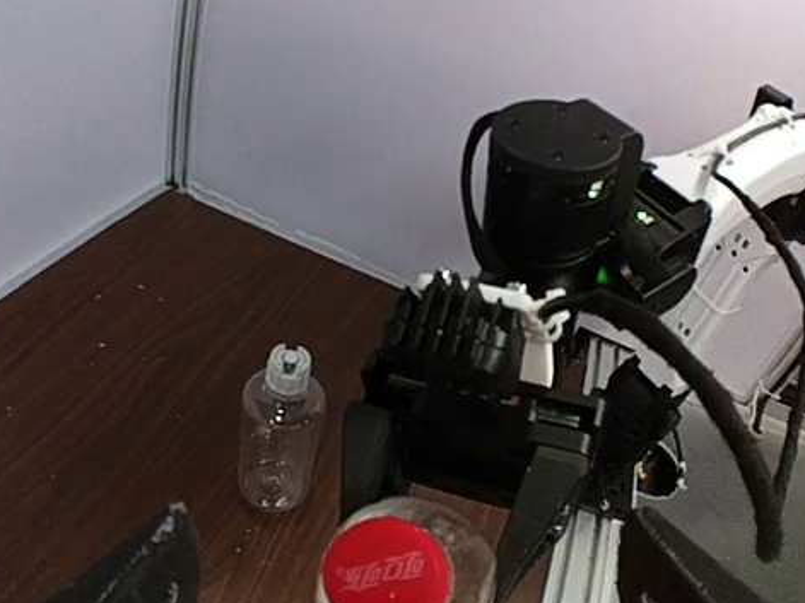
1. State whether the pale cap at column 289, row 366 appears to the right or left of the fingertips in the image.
Left.
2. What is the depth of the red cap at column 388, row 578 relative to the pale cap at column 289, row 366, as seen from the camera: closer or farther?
Closer.
